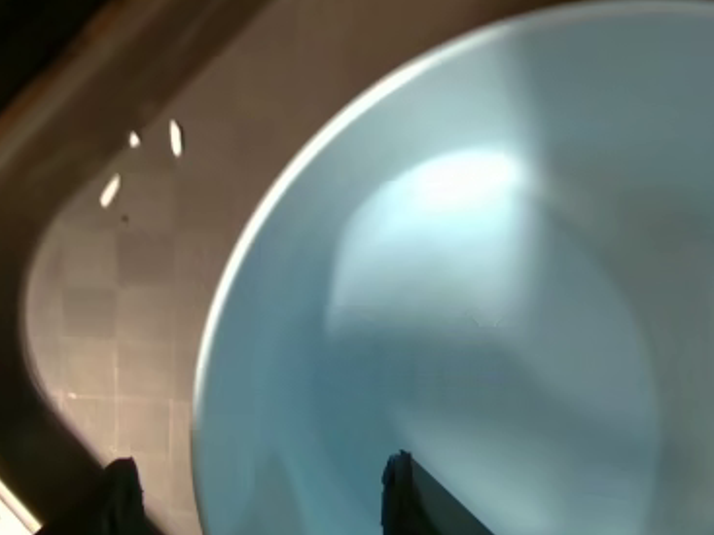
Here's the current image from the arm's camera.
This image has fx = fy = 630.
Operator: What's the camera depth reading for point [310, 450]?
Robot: Approximately 12.1 cm.
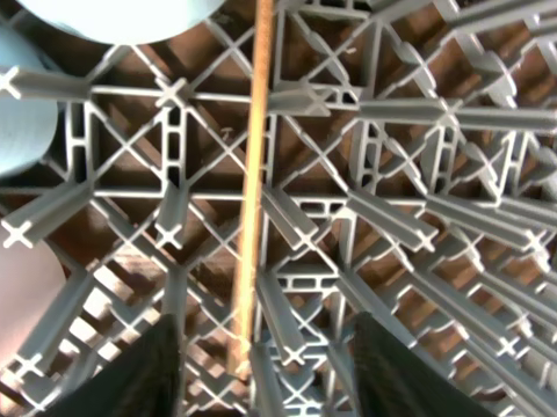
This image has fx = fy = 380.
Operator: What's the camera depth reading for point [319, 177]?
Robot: Approximately 23.4 cm.
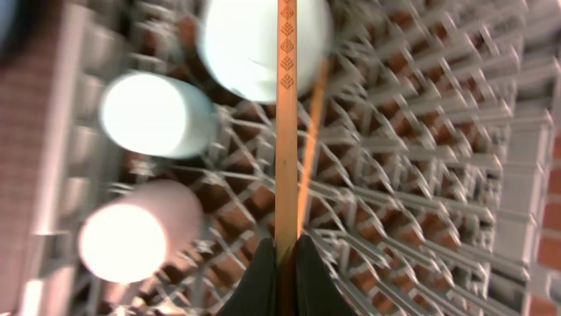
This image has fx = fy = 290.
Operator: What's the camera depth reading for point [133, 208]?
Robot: Approximately 20.0 cm.
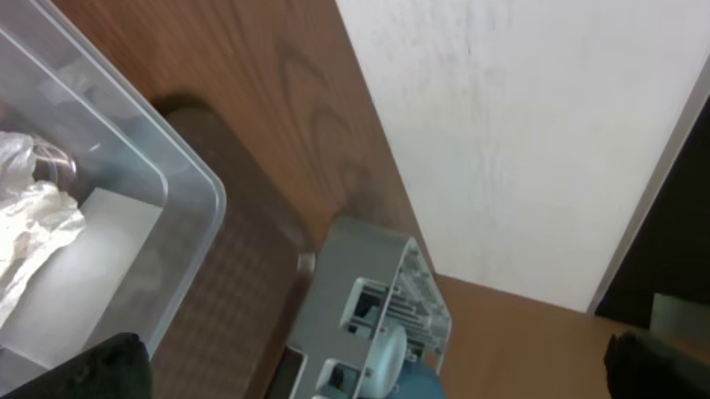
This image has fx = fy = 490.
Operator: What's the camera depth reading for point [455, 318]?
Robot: Approximately 116.7 cm.
